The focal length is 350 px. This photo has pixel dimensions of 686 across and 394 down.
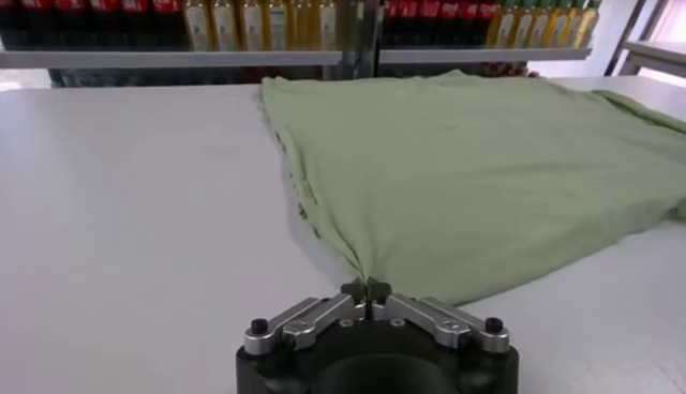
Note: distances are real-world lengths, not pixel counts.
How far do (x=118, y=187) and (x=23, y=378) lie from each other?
0.177m

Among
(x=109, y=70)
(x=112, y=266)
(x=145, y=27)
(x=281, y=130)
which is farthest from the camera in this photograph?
(x=109, y=70)

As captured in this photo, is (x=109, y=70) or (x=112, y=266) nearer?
(x=112, y=266)

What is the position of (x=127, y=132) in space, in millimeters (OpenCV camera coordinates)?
(-253, -77, 406)

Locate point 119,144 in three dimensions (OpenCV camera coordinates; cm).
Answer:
(-24.9, -6.0, 38.5)

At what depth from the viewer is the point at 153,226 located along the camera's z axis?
28.6 cm

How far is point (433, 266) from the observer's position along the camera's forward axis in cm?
27.3

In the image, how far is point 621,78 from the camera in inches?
29.08

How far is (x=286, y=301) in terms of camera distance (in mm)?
236

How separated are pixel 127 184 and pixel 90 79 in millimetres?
1028

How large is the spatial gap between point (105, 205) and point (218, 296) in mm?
152

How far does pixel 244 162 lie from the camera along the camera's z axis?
14.65 inches

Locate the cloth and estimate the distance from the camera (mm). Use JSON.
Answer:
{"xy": [472, 171], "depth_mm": 371}

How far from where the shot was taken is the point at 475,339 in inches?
6.41

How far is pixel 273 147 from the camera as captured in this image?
0.401m

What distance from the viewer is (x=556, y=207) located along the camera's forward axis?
0.326 metres

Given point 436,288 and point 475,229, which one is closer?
point 436,288

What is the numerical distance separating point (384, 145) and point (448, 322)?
27.2cm
